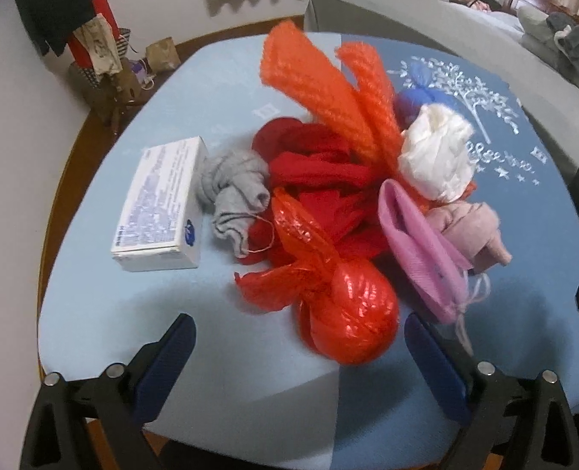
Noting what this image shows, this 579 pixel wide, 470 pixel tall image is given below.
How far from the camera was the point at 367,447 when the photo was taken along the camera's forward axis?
110mm

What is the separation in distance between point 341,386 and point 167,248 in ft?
0.432

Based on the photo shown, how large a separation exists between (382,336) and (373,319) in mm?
10

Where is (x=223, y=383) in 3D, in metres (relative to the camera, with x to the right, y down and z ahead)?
(-0.041, 0.089, 0.136)

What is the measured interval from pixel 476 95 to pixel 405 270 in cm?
33.5

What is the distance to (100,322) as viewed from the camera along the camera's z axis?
15.8cm

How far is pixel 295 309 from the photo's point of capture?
0.156 metres

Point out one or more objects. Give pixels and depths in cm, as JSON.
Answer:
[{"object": "grey sock", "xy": [232, 196], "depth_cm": 14.8}, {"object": "pale pink cloth", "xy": [472, 226], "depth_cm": 13.1}, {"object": "pink mask", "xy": [420, 243], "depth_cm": 12.6}, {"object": "white crumpled bag", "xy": [438, 158], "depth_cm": 11.3}, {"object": "knotted red plastic bag", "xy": [348, 312], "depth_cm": 11.7}, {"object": "white box", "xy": [160, 205], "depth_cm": 16.3}]

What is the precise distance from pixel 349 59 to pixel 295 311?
0.588ft

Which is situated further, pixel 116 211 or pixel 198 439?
pixel 116 211

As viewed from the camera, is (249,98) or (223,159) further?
(249,98)

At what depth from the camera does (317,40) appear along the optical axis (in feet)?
1.176

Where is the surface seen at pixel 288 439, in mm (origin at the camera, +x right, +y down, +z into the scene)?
(-2, 117, 117)

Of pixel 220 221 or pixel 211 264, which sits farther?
pixel 211 264

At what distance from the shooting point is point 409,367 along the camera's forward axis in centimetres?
13.1

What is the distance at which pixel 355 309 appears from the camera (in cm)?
11.7

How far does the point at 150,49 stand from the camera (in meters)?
1.368

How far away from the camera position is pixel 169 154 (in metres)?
0.188
